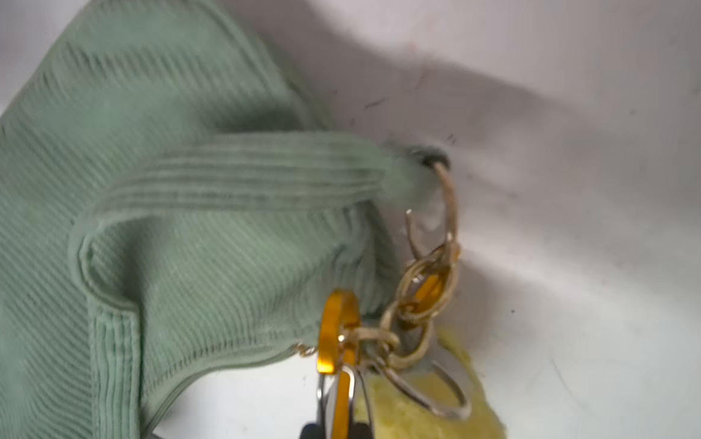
Looking at point x=37, y=190 and point x=696, y=96, the camera sits closer to point x=696, y=96.
Given point x=32, y=321 and point x=447, y=101, the farther one from the lens is point x=32, y=321.
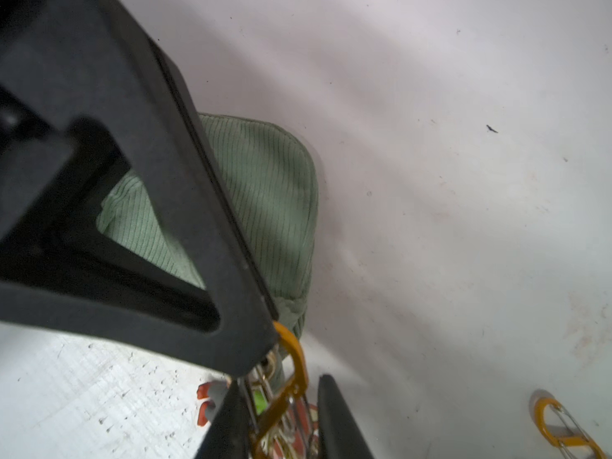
Looking at point x=493, y=205 and the orange clip at x=292, y=350, the camera sits closer to the orange clip at x=292, y=350.
Given point x=490, y=324 and point x=258, y=361, the farther one from the lens is point x=490, y=324.
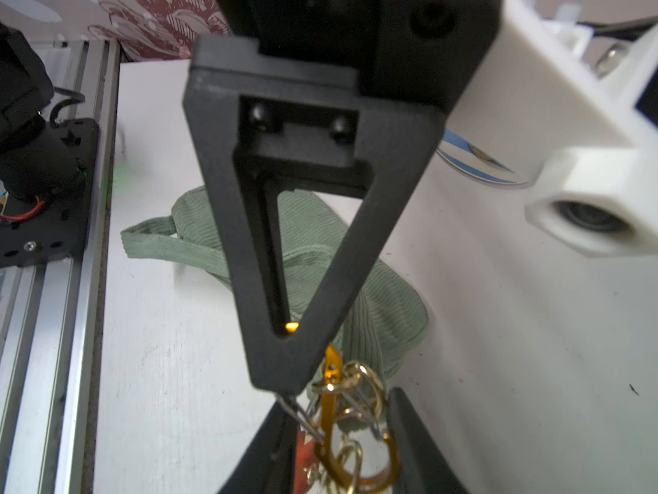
Looking at point x=180, y=385 and point x=246, y=271, the camera sits closer to point x=246, y=271.
Given point x=521, y=385 and the gold clip at x=326, y=423, the farther one from the lens is point x=521, y=385.
